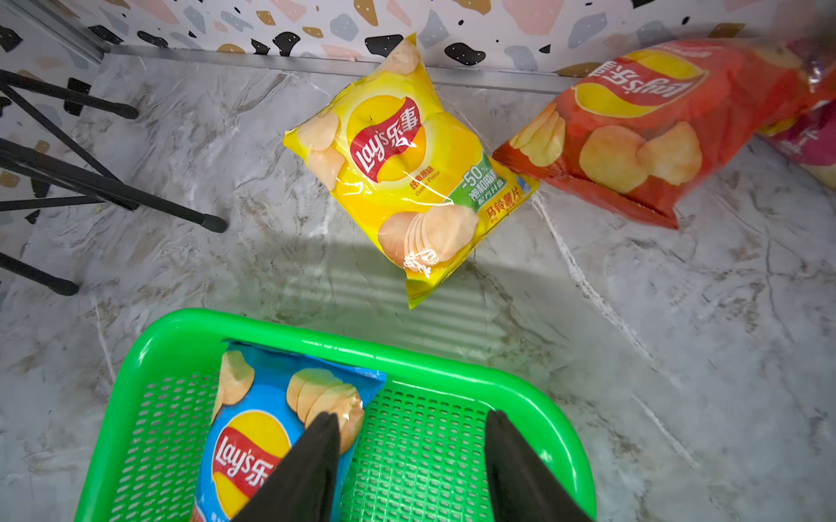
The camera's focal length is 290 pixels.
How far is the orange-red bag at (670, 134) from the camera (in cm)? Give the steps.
Physical size ≈ 11.2 cm
Opposite edges: (609, 61), (706, 176)
Size in the image = √((706 - 609)² + (176 - 61)²) = 150 px
Distance = focal length · physical size / size in the image = 290 · 11.2 / 150 = 21.7 cm
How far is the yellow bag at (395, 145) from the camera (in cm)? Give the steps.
Physical size ≈ 18.5 cm
Opposite edges: (348, 86), (475, 246)
Size in the image = √((475 - 348)² + (246 - 86)²) = 204 px
Distance = focal length · physical size / size in the image = 290 · 18.5 / 204 = 26.3 cm
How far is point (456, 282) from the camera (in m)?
0.313
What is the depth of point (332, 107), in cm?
27.5
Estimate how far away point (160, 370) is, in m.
0.265
